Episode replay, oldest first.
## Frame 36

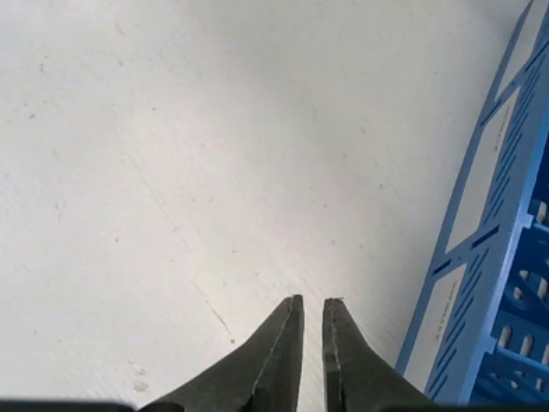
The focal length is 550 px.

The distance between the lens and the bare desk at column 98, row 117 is 356 millimetres.
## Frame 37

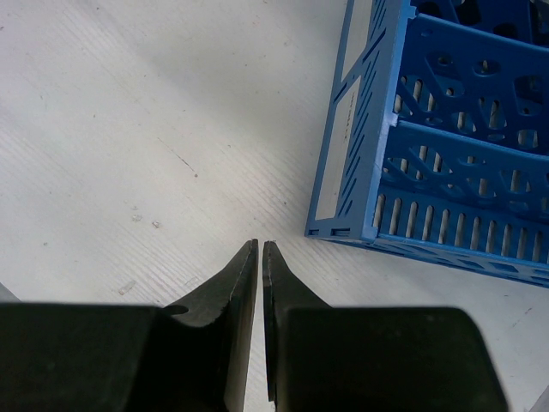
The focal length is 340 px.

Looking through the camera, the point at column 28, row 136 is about 250 millimetres away.
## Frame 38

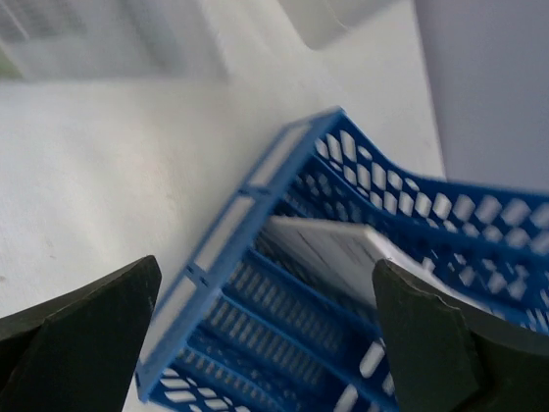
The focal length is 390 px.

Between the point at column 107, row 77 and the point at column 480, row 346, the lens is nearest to the point at column 480, row 346.
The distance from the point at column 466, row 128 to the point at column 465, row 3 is 168 millimetres.
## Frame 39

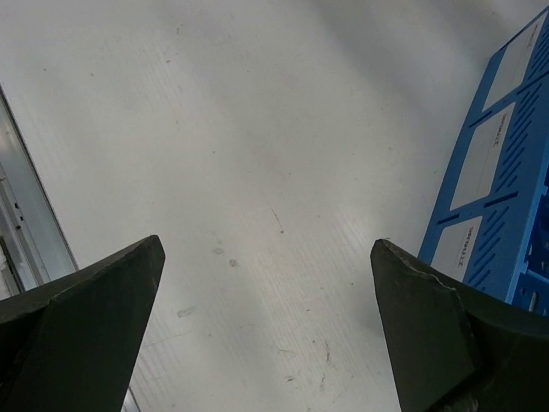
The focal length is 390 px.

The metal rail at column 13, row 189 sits 310 millimetres from the camera.
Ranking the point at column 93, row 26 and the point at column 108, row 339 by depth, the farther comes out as the point at column 93, row 26.
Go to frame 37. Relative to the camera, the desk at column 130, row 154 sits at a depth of 258 millimetres.
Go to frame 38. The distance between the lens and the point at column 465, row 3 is 515 millimetres.
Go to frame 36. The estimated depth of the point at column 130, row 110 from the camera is 357 millimetres.
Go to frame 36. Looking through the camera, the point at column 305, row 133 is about 354 millimetres away.
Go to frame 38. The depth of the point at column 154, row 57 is 421 millimetres.
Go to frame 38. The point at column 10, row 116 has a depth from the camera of 371 millimetres.
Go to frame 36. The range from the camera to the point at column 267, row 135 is 353 millimetres.
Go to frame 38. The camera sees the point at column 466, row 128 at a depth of 571 millimetres.
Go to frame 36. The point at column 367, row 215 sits 337 millimetres from the camera.
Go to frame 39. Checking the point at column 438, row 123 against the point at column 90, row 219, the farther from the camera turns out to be the point at column 438, row 123.
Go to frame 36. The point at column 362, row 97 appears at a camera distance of 363 millimetres.
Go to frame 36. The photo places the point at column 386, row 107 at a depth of 362 millimetres.
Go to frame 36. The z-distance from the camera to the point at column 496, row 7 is 389 millimetres.
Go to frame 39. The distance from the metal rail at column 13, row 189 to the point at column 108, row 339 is 266 millimetres.
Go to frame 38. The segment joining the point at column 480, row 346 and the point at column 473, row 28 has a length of 566 millimetres.
